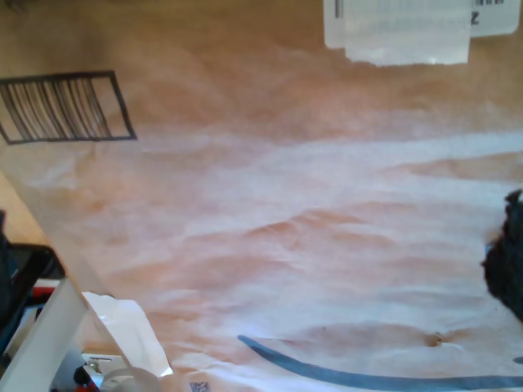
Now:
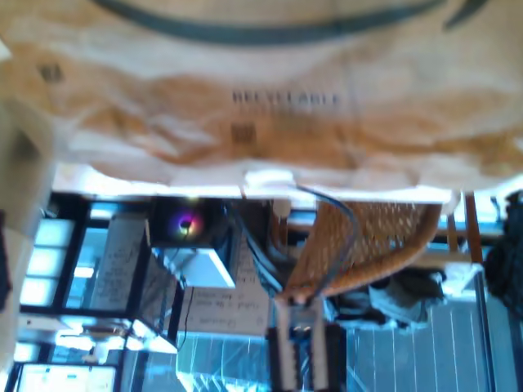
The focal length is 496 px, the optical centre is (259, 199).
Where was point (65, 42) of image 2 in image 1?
[221, 370]
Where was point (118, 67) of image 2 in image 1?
[258, 388]
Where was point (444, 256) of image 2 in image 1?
out of view
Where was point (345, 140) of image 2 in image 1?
out of view
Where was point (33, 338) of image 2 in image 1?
out of view
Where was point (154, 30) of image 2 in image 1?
[297, 371]
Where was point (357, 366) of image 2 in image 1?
out of view
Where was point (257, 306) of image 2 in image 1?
out of view
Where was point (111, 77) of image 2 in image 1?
out of view
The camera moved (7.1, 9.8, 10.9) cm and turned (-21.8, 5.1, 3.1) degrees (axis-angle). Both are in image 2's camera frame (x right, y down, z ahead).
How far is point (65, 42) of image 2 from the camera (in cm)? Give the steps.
In image 1: (221, 370)
Lens distortion: small
Without the rotation = (221, 370) rotated by (21.8, -5.1, -3.1) degrees = (183, 178)
Disparity in y = 178 - 42 = 136 px
Pixels from centre = 178 - 199 = -21 px
Depth = (focal length * move down - pixels from centre * move ahead) / disparity = (496 * 9.8 - (-21) * 10.9) / 136 = (4860.8 - (-228.9)) / 136 = 5089.7 / 136 = 37.4 cm
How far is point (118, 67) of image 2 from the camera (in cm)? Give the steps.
In image 1: (258, 388)
Lens distortion: small
Without the rotation = (258, 388) rotated by (21.8, -5.1, -3.1) degrees = (219, 192)
Disparity in y = 192 - 67 = 125 px
Pixels from centre = 192 - 199 = -7 px
Depth = (focal length * move down - pixels from centre * move ahead) / disparity = (496 * 9.8 - (-7) * 10.9) / 125 = (4860.8 - (-76.3)) / 125 = 4937.1 / 125 = 39.5 cm
